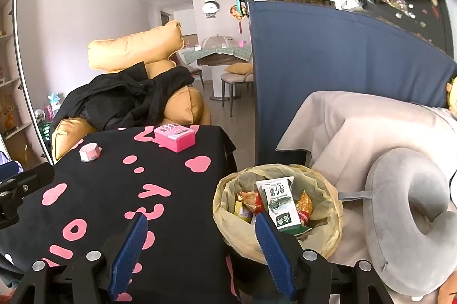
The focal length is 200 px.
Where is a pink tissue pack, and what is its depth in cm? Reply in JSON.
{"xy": [174, 137], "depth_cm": 54.2}
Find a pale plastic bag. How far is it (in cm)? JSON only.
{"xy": [238, 233], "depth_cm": 29.2}
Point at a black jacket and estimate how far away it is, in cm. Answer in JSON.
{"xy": [119, 100], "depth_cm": 82.6}
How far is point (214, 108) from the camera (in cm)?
264.2
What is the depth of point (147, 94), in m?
0.929
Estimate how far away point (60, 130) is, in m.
0.745
